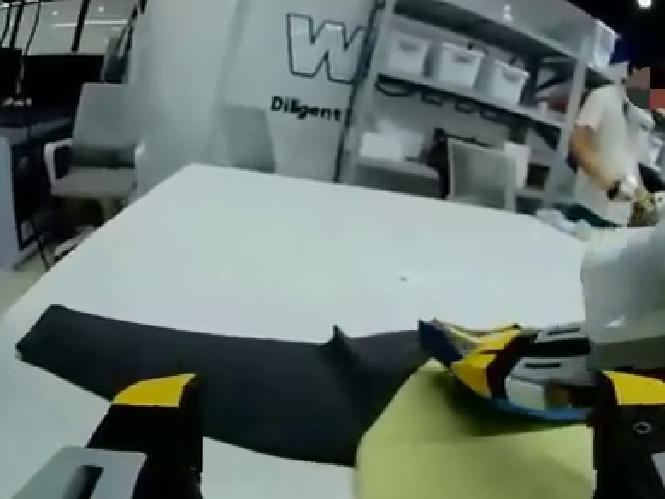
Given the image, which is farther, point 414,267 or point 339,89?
point 339,89

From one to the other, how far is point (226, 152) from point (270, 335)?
1563 millimetres

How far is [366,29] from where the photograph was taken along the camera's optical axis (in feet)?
7.435

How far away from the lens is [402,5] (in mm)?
1980

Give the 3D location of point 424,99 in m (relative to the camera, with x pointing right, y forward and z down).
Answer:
(0.665, 2.495, -1.121)

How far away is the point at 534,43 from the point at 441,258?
7.595 ft

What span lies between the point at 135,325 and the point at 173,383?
25.2cm

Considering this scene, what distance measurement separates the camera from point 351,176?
2088 mm

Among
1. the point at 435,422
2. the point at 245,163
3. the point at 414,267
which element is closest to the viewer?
the point at 435,422

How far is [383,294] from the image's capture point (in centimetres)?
46.4

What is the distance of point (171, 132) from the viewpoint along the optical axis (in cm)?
211.0

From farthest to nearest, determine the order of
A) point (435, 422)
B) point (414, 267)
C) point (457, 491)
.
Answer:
point (414, 267) > point (435, 422) > point (457, 491)

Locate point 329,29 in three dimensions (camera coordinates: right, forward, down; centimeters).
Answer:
(-8.6, 224.6, -153.9)

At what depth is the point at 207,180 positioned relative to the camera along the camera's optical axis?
849 mm

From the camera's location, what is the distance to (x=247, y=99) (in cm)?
236.2

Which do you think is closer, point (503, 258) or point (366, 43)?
point (503, 258)

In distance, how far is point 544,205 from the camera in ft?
7.489

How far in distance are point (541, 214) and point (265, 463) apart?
48.11 inches

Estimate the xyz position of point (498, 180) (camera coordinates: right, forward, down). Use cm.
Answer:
(71.5, 144.0, -29.9)

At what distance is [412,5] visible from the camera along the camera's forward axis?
1.934 metres

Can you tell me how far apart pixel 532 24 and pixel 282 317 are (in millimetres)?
3230

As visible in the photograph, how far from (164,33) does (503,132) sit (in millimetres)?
2696

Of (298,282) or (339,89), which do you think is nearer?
(298,282)
